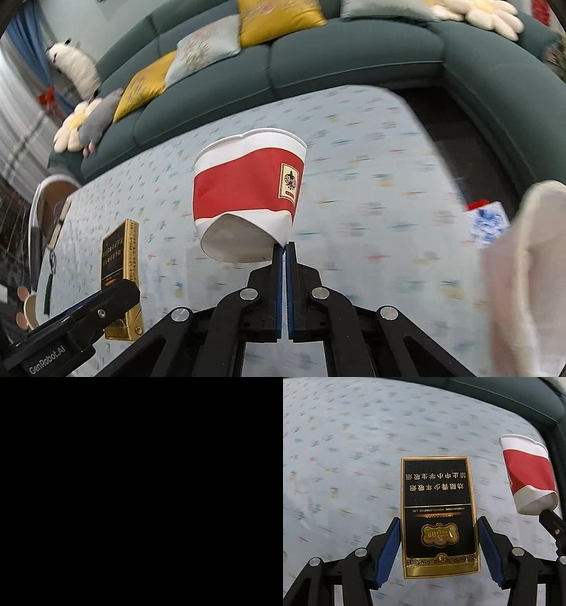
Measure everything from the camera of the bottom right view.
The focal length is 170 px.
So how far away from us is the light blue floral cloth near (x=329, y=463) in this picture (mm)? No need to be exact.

Somewhere near 244 mm.

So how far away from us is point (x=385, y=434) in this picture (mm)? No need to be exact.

Somewhere near 284 mm.

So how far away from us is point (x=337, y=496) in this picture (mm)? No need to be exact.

Somewhere near 226 mm.

